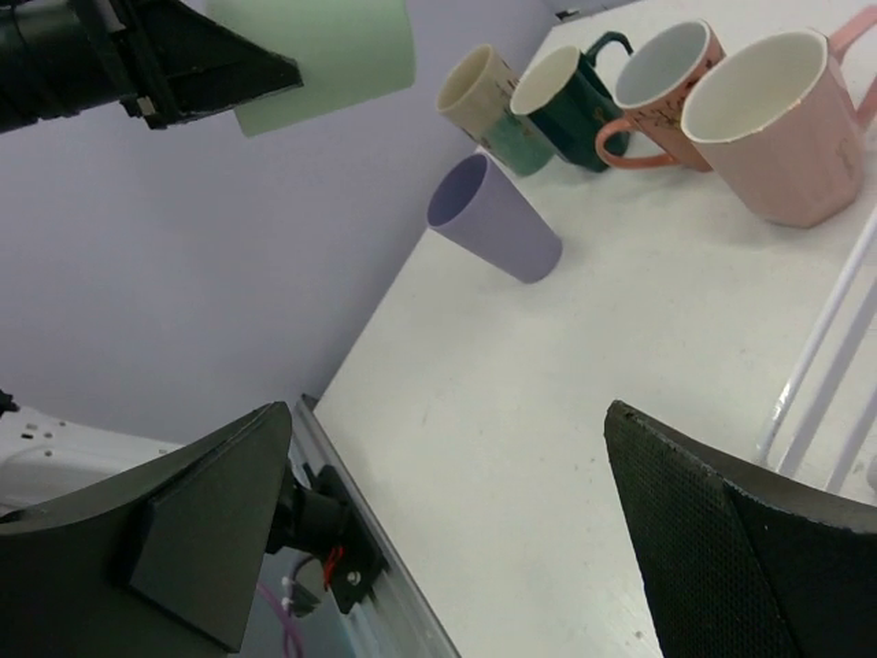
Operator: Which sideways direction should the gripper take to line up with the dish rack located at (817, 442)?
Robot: right
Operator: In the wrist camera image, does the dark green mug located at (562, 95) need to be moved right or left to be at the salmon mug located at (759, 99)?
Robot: right
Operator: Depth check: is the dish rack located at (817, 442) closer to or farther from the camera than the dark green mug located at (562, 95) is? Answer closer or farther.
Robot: closer
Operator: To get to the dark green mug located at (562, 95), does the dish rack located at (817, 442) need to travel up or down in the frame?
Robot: up
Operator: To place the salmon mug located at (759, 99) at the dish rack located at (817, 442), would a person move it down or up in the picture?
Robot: down
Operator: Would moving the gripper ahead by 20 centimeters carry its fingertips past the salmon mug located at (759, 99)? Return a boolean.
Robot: False
